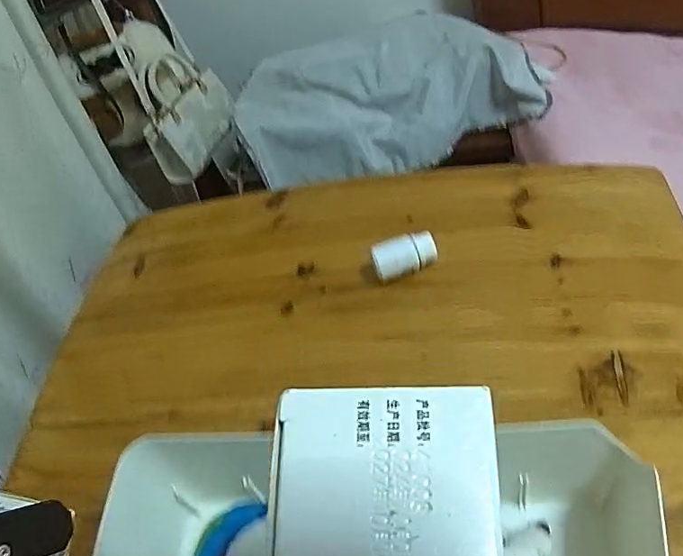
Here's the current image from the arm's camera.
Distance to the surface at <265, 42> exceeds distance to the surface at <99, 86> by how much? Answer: The camera's distance to the surface at <265, 42> is greater than its distance to the surface at <99, 86> by 31.1 cm.
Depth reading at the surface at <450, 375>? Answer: Relative to the camera, the surface at <450, 375> sits at a depth of 42.2 cm.
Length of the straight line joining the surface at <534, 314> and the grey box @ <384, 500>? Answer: The distance separating the surface at <534, 314> and the grey box @ <384, 500> is roughly 39.8 cm.
